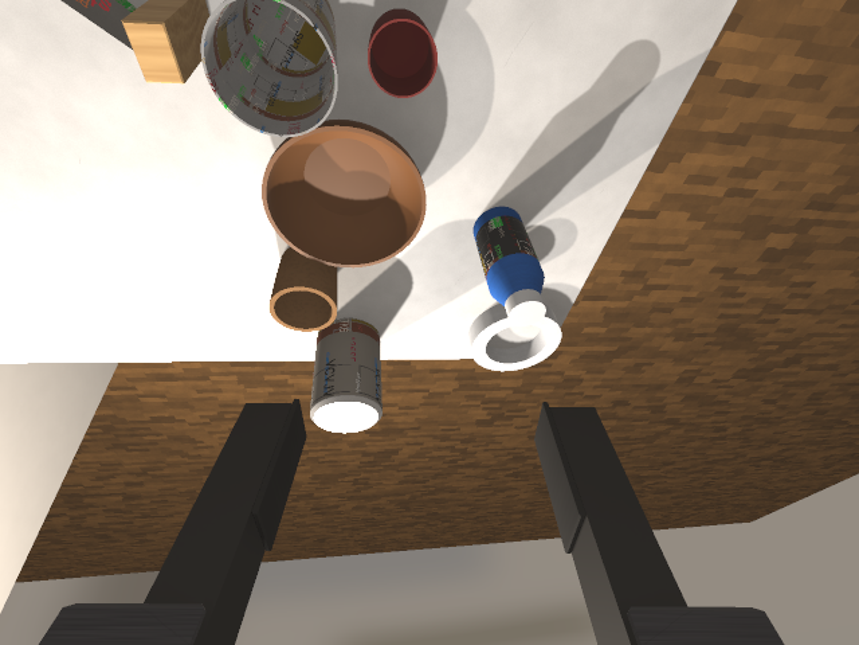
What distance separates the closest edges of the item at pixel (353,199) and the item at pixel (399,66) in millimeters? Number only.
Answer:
23
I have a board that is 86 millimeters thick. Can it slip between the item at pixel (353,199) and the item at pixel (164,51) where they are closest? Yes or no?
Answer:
No.
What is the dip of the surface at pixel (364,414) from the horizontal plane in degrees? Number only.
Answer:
0
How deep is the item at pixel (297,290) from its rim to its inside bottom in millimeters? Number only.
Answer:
57
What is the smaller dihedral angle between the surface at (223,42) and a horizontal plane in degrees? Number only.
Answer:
87
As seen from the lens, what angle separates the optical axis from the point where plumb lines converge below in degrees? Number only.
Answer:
49
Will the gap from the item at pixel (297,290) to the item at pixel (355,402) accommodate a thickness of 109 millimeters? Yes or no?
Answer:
No.
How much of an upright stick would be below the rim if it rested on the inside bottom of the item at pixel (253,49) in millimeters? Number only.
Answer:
86
